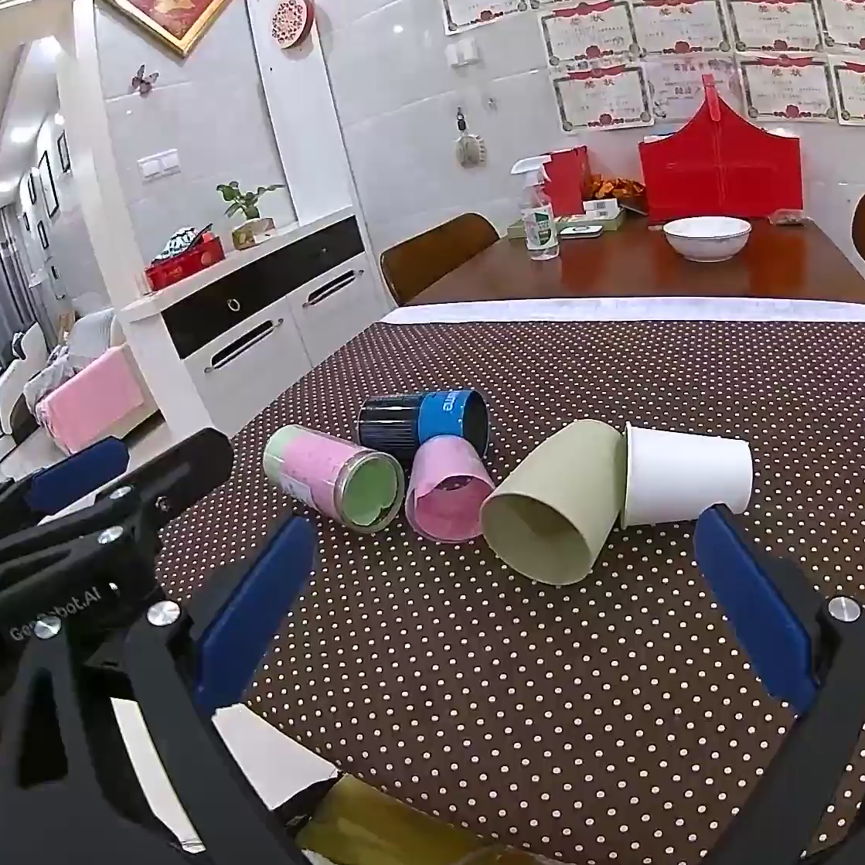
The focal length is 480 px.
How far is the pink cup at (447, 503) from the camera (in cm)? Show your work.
Physical size ≈ 8.3 cm
Edges: (440, 541), (461, 437)
Size in pixels = sqrt((461 - 440)^2 + (541 - 437)^2) = 106 px
Depth = focal length * physical size / size in pixels = 480 * 8.3 / 106 = 37.6 cm
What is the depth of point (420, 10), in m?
1.208
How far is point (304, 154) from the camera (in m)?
1.643
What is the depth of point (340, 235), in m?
1.633
